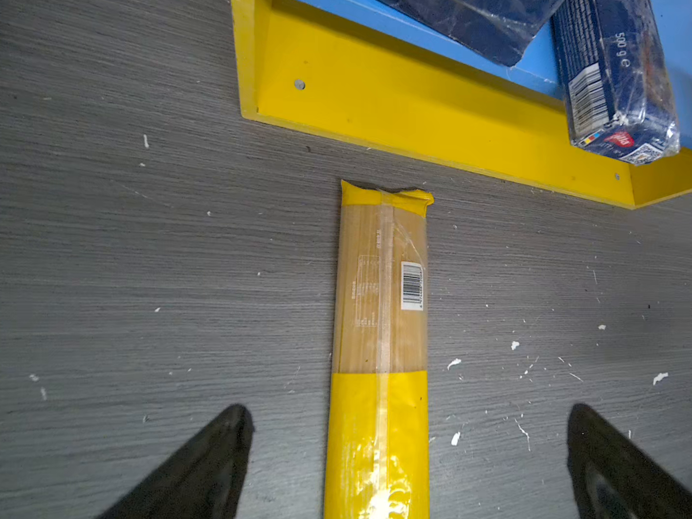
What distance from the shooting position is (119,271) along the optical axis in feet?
0.856

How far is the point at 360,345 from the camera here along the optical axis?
0.265 metres

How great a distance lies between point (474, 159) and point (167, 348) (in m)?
0.316

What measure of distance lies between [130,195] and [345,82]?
0.645 feet

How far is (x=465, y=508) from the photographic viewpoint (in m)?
0.286

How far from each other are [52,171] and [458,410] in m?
0.358

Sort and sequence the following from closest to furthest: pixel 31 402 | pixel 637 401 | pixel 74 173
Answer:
pixel 31 402 < pixel 74 173 < pixel 637 401

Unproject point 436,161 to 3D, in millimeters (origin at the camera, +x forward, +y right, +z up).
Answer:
(331, 98, 97)

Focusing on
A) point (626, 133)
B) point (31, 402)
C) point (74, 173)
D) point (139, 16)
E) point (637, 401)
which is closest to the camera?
point (626, 133)

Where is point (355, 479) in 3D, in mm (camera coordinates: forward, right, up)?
(250, 10, -148)

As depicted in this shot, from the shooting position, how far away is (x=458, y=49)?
18.9 cm

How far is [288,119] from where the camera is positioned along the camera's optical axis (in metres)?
0.293

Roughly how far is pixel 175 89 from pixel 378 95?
0.567ft

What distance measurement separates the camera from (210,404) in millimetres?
261

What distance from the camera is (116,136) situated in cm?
27.3

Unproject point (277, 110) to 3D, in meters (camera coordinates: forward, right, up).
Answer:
(0.292, -0.056, 0.121)

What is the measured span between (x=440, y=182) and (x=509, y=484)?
11.05 inches

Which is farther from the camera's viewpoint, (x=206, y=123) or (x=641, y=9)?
(x=206, y=123)

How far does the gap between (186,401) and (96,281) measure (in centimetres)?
9.7

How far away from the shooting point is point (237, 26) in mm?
198

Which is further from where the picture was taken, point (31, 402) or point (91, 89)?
point (91, 89)

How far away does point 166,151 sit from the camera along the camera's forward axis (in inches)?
10.97

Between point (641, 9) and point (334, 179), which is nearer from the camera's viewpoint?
point (641, 9)
